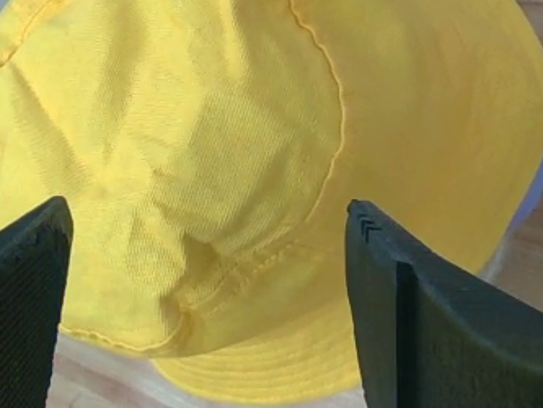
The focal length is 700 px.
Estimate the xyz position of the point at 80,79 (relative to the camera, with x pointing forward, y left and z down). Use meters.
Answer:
(0.208, 0.058, -0.038)

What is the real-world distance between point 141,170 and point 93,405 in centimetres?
34.6

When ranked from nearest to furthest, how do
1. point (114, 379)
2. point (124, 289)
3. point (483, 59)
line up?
point (124, 289) < point (483, 59) < point (114, 379)

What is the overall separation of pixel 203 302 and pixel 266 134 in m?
0.055

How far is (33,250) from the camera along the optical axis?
0.120m

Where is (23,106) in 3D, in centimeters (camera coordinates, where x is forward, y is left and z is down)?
(22.3, 8.1, -3.2)

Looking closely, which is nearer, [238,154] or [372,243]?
[372,243]

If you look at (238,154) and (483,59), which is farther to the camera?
(483,59)

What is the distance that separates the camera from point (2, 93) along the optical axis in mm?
230

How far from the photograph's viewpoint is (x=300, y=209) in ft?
0.629

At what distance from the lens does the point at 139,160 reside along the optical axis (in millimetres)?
196

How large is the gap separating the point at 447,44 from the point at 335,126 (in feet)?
0.256

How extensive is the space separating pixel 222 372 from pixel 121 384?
0.208 metres

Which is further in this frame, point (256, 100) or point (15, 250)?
point (256, 100)

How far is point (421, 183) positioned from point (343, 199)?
4.2cm

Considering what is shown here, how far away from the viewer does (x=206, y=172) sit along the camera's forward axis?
0.188m

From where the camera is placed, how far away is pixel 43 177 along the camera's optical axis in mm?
214

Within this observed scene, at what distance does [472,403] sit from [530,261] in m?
0.318

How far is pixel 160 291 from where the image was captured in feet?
0.661

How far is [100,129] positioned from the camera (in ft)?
0.673

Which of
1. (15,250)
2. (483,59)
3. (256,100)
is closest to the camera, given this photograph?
(15,250)

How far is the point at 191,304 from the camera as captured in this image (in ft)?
0.682

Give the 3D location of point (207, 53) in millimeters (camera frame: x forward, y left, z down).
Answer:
(187, 17, -41)
